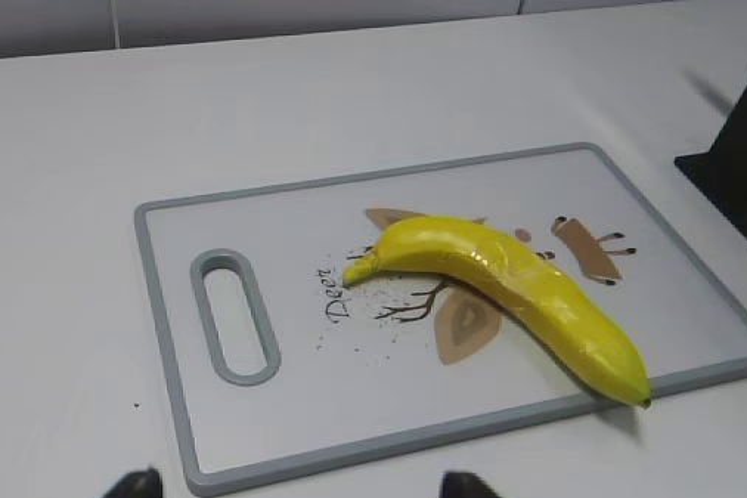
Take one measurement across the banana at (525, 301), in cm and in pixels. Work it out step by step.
Physical size ≈ 15.9 cm
Edge pixels: (379, 240), (635, 348)
Size in the image = √((635 - 379)² + (348 - 240)²) = 278 px
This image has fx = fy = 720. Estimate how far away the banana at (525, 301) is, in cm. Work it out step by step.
Depth = focal length · physical size / size in the image = 720 · 15.9 / 278 = 41.2 cm
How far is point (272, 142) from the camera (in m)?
0.569
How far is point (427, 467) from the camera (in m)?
0.390
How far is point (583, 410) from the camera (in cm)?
41.1
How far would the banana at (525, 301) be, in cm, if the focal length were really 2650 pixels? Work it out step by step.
Depth = focal length · physical size / size in the image = 2650 · 15.9 / 278 = 151.6 cm
